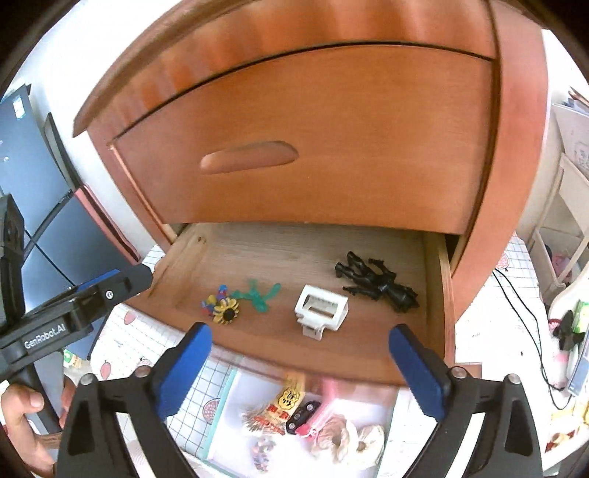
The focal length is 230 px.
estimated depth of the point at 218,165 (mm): 193
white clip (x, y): 321,309
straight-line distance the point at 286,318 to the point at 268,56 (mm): 261
